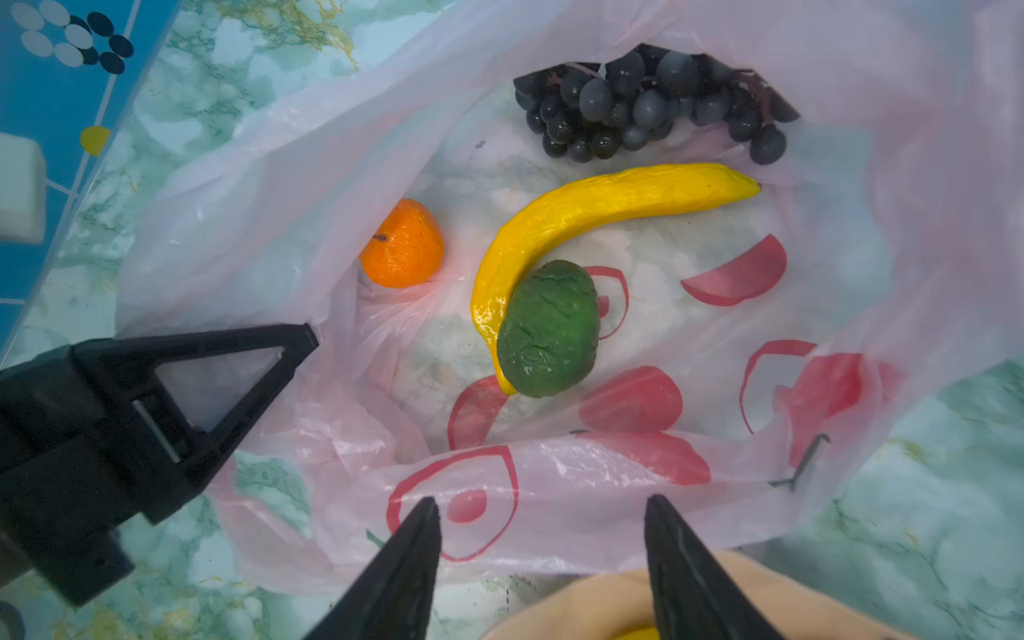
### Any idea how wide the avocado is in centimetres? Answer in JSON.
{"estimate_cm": 5.1}

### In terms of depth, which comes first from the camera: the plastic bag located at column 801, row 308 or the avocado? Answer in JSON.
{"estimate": "avocado"}

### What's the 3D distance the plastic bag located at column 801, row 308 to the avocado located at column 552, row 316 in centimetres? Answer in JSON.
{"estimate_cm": 15.0}

